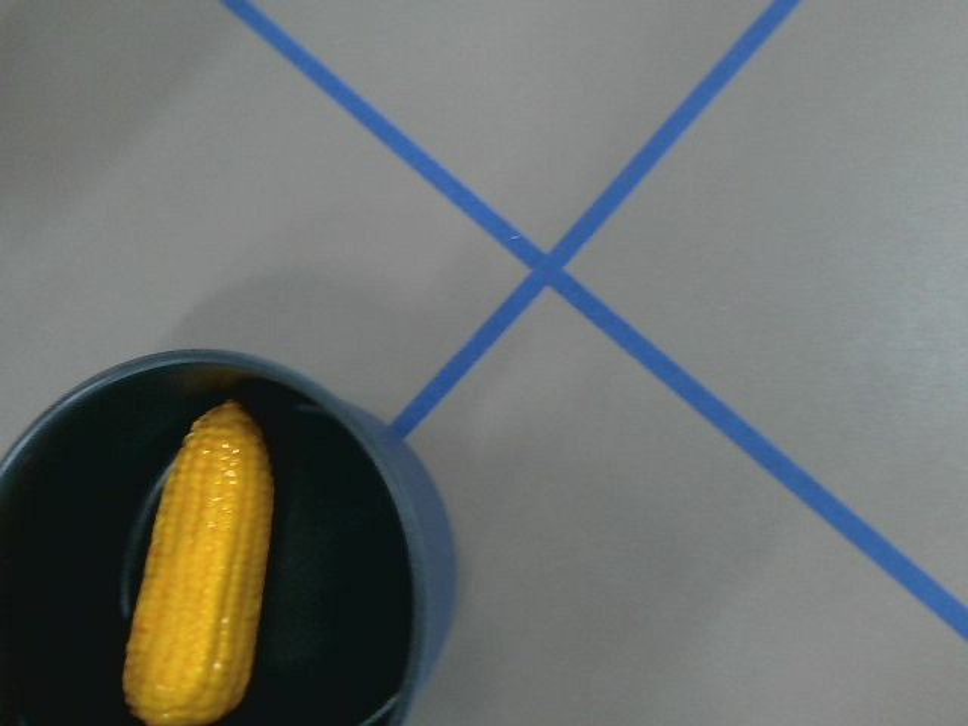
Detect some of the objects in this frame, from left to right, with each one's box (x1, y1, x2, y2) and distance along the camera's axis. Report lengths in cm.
dark gray bowl: [0, 349, 455, 726]; 30.6 cm
yellow corn cob: [123, 401, 272, 726]; 27.1 cm

